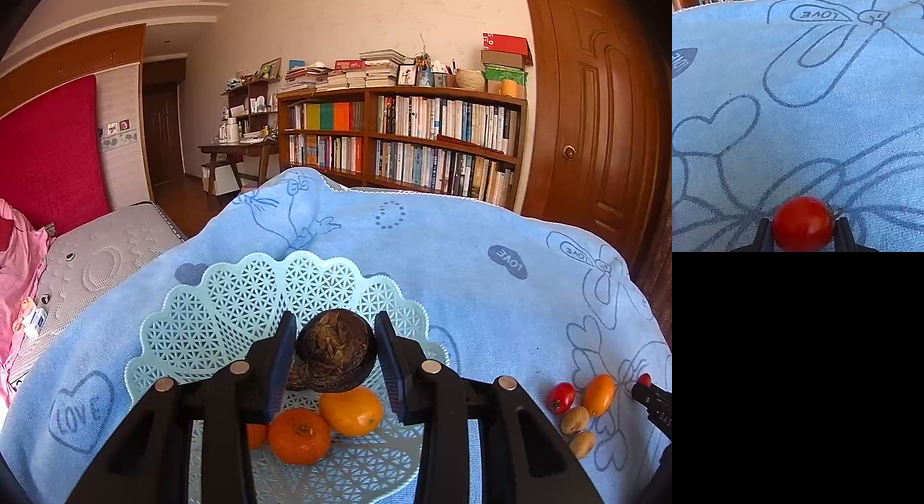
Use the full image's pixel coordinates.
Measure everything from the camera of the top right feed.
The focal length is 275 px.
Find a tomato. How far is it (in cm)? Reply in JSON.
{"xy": [803, 225], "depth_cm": 10.7}
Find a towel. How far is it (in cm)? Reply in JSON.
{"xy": [896, 112], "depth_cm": 19.0}
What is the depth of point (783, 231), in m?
0.109
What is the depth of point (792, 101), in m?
0.210
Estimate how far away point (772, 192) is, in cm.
15.9
